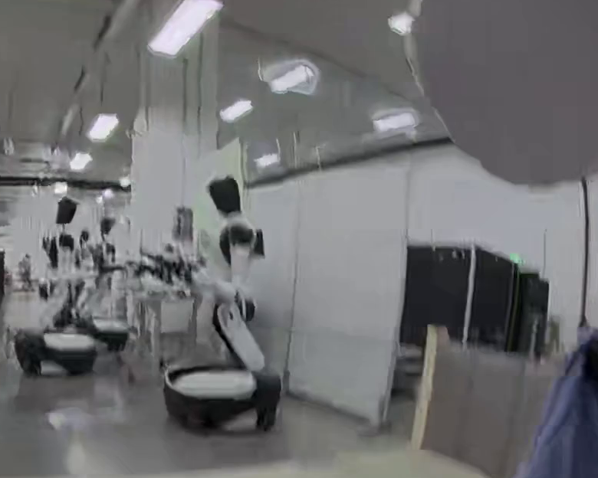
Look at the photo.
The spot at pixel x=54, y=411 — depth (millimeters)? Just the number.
2331

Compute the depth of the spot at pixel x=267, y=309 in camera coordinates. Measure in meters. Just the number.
3.790

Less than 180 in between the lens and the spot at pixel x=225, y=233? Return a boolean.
True

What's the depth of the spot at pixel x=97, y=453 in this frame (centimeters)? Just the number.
183.4

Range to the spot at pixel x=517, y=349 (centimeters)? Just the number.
472.1

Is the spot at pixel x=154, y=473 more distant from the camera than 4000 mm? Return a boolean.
False

